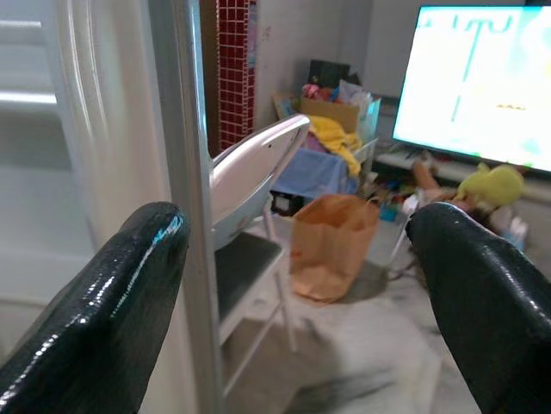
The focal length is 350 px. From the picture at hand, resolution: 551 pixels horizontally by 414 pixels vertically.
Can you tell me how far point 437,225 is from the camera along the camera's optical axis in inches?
3.57

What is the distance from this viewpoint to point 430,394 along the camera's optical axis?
942mm

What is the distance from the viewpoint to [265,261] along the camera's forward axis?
84.2 centimetres

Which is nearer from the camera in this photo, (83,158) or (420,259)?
(420,259)

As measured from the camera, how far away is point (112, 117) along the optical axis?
0.27 m

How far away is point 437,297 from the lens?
89 mm

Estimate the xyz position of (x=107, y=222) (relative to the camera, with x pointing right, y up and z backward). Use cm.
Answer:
(-14.1, -1.6, -28.9)

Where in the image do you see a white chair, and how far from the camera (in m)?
(250, 165), 0.578 m

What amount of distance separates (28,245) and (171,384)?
0.795ft

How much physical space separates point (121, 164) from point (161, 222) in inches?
8.99

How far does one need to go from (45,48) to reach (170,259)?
0.790ft

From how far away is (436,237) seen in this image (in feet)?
0.29

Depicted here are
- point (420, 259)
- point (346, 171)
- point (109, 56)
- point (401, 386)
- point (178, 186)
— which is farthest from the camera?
point (346, 171)

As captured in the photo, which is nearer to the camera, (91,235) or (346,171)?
(91,235)

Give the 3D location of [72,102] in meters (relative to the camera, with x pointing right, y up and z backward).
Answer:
(-0.142, 0.070, -0.242)

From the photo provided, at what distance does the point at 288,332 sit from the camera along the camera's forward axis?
1031 mm

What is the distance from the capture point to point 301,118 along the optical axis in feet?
2.24

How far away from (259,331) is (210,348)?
2.223 feet
